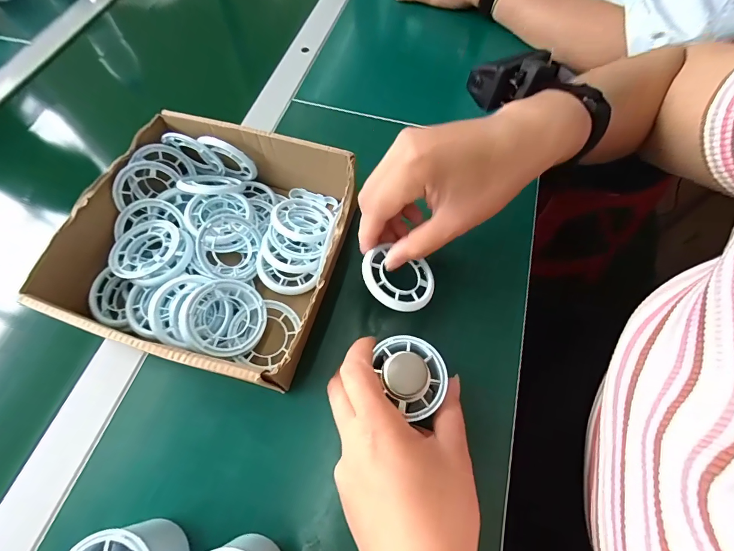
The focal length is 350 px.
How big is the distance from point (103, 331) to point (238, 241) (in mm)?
121

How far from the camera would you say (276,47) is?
85.5 centimetres

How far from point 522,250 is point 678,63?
191 mm

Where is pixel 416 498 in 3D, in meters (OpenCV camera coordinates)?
(0.025, 0.113, 0.179)

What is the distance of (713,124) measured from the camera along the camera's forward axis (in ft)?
0.788

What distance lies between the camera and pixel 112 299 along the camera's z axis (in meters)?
0.300

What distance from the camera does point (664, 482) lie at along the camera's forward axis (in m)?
0.164

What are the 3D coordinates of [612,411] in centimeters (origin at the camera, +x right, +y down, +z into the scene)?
(15.5, 8.6, 22.4)

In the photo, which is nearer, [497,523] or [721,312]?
[721,312]

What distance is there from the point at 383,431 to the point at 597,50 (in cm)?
50.1

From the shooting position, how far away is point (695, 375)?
0.602ft

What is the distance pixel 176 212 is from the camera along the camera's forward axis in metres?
0.313

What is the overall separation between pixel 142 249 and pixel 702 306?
1.298ft

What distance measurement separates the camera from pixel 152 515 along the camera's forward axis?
0.246 metres

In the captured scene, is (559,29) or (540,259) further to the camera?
(540,259)

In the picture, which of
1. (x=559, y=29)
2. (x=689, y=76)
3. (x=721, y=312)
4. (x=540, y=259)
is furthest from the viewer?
(x=540, y=259)

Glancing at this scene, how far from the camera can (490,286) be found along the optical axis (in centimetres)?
34.7

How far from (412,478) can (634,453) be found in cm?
12.2

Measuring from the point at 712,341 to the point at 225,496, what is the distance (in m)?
0.314

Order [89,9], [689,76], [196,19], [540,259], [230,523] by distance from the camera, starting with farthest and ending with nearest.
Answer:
[540,259] > [196,19] > [89,9] > [689,76] > [230,523]

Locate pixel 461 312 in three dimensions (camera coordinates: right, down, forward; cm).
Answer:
(9.6, 3.7, 35.8)

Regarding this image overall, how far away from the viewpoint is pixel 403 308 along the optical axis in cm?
25.1
